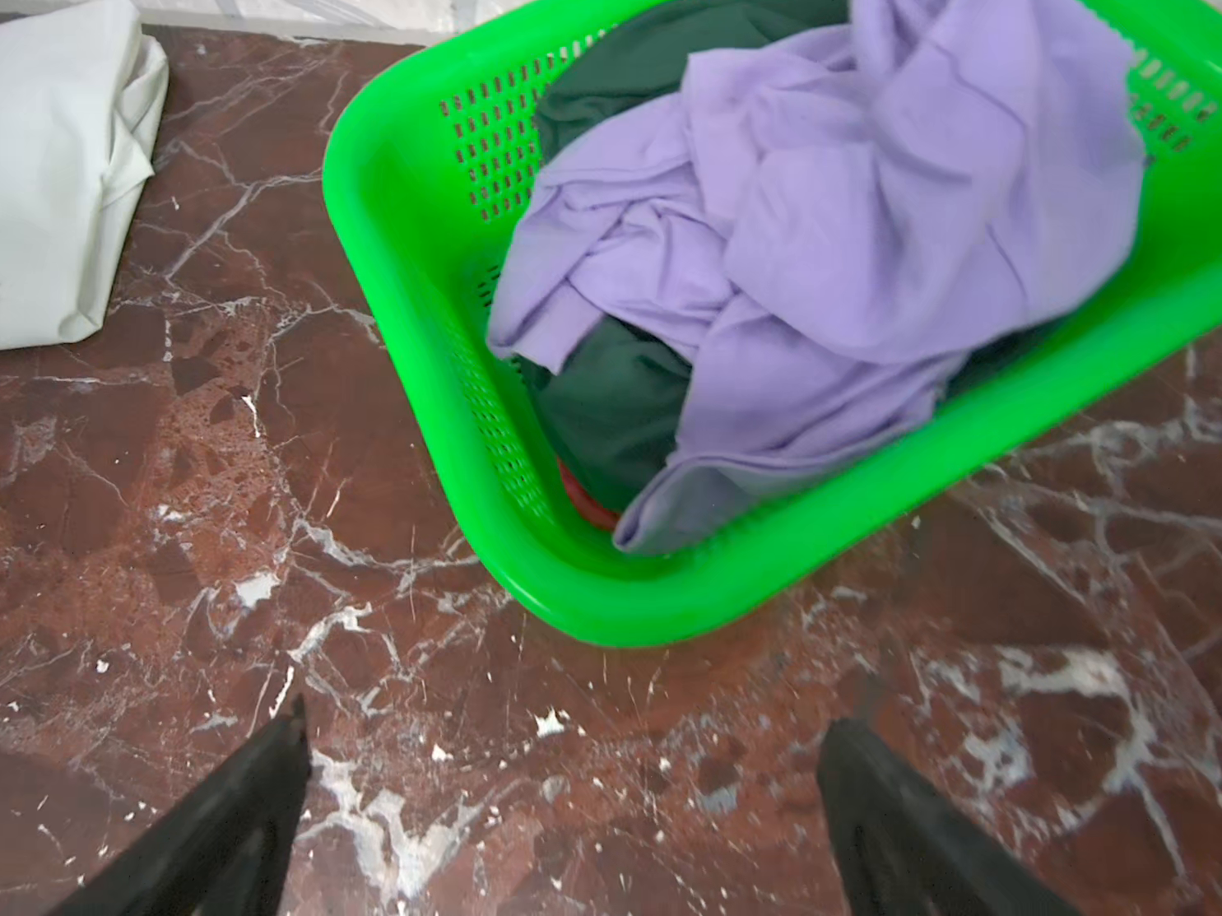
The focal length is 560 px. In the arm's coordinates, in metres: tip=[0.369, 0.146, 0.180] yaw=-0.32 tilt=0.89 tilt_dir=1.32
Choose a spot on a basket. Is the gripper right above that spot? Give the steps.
Basket: at (1199, 101)
Spot straight below the gripper: (581, 712)
Error right in the image: about 0.277 m
Error up in the image: about 0.226 m
Image right, in the arm's axes = (cos(yaw), sin(yaw)) = (cos(-0.32), sin(-0.32)) = (0.949, -0.315)
Image up, in the arm's axes = (-sin(yaw), cos(yaw)) = (0.315, 0.949)
Move = error right * image right + error up * image up = 0.277 * (0.949, -0.315) + 0.226 * (0.315, 0.949) = (0.334, 0.127) m
New position = tip + move = (0.369, 0.146) + (0.334, 0.127) = (0.703, 0.273) m
Distance to move = sqrt(0.334^2 + 0.127^2) = 0.357 m
Lined up (within 0.02 m)? 0.357 >= 0.02, so no
